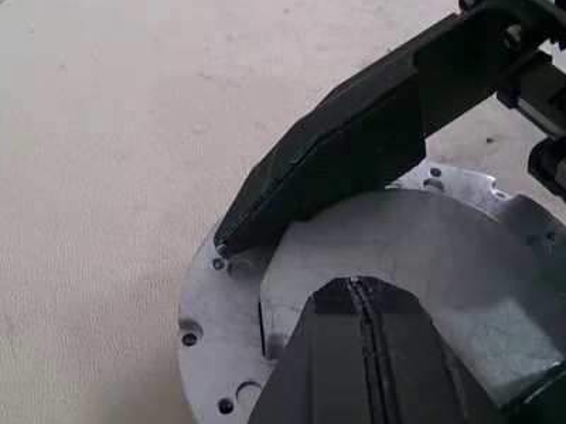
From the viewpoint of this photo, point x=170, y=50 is 191 mm away.
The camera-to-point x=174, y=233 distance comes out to 146 mm.
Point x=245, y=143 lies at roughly 165 mm from the camera.
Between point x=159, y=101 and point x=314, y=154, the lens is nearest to point x=314, y=154.
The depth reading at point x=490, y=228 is 123 mm.
